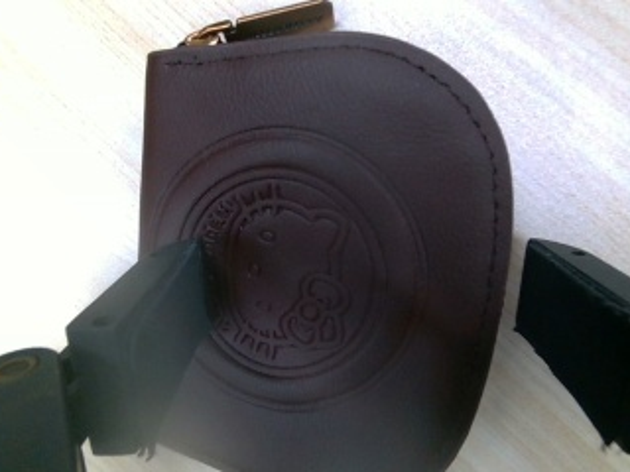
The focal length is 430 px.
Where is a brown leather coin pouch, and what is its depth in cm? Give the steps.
Position in the image: (325, 156)
Endpoints: (142, 253), (509, 249)
Apparent span = sqrt((509 - 142)^2 + (253 - 249)^2) = 367 px
Actual span: about 8.2 cm
Distance = focal length * actual span / apparent span = 430 * 8.2 / 367 = 9.6 cm
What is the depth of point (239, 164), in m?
0.093
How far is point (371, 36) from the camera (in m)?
0.084
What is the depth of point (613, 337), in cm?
6.7
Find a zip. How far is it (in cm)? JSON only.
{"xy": [270, 20], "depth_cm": 10.7}
